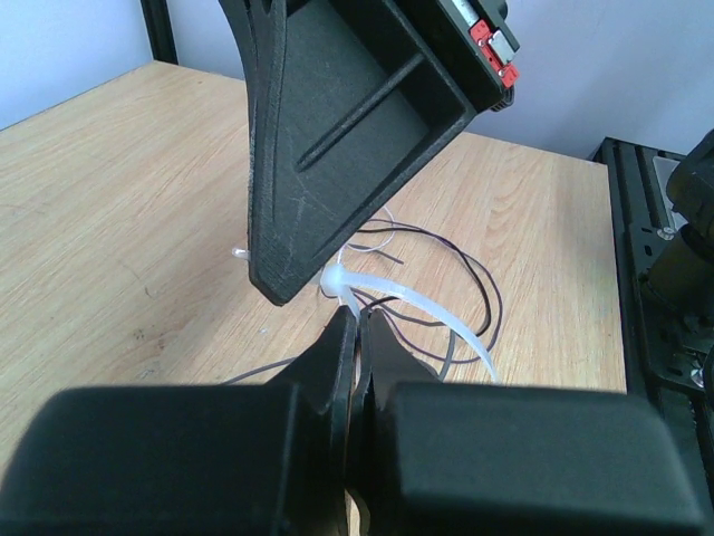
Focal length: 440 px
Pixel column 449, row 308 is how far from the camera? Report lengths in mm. 365
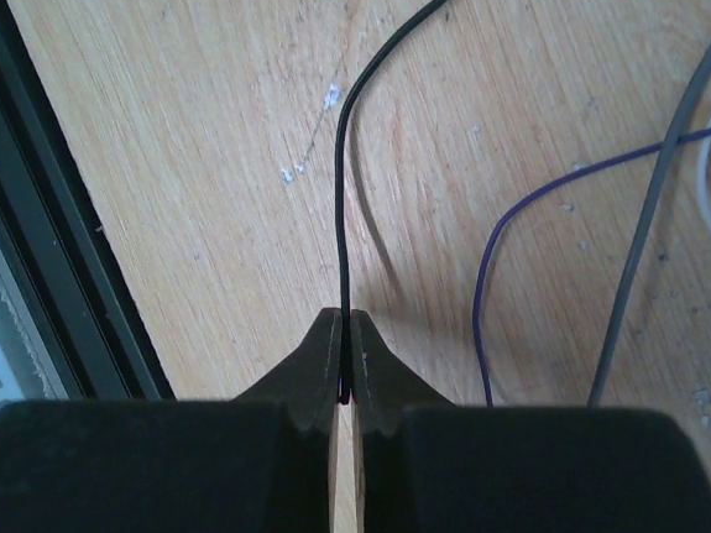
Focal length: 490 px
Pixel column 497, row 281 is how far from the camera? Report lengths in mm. 141
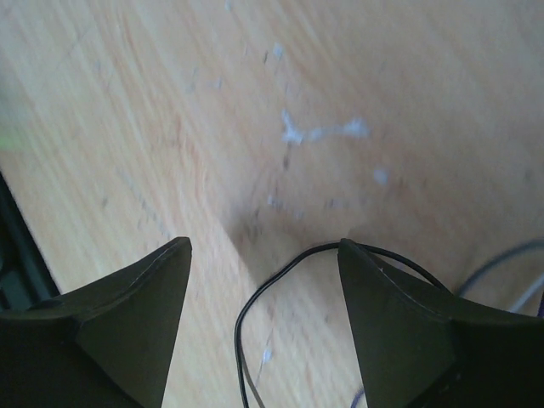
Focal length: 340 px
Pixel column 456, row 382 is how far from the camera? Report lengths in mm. 62
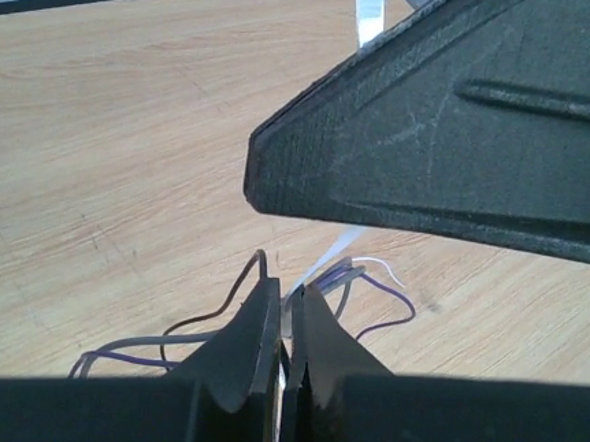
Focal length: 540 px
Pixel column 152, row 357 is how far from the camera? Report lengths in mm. 373
